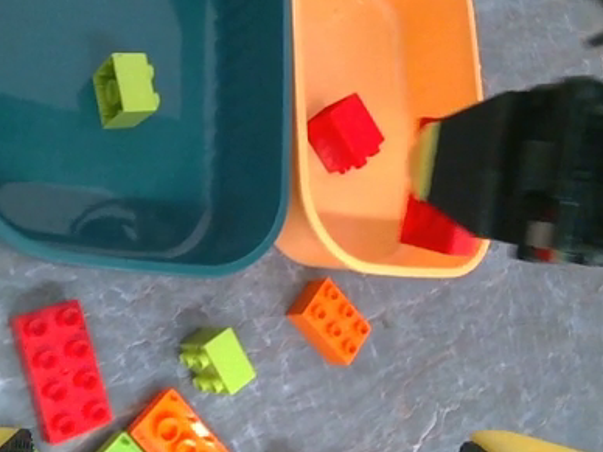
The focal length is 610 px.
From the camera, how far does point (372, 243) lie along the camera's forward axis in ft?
1.444

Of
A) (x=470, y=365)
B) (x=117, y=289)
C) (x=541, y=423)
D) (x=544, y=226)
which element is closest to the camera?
(x=544, y=226)

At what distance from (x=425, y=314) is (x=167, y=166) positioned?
0.753 ft

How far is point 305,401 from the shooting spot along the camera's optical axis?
38.9cm

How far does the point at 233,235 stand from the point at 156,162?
6.5 centimetres

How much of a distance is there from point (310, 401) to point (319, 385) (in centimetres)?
1.2

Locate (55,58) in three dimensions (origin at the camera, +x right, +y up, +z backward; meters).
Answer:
(-0.134, 0.092, -0.322)

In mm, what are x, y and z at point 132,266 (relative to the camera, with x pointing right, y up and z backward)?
(-74, -18, -263)

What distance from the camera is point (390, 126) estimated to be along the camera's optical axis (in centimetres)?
47.3

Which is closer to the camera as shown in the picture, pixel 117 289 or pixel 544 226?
pixel 544 226

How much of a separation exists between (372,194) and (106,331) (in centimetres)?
21.7

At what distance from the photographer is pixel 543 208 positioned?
232 millimetres

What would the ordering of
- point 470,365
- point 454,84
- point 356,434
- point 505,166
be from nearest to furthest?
point 505,166 < point 356,434 < point 454,84 < point 470,365

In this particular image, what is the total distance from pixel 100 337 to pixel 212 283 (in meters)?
0.075

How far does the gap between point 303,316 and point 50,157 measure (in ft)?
0.572

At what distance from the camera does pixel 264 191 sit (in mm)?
328

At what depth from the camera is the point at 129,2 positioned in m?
0.356

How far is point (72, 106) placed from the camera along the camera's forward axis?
1.060 feet

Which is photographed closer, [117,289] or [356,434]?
[117,289]

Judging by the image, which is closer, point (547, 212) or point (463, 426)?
point (547, 212)

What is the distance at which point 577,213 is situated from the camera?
0.223m

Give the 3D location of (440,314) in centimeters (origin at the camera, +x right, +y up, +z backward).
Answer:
(10.5, -6.8, -47.9)

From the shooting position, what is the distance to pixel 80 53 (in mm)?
331
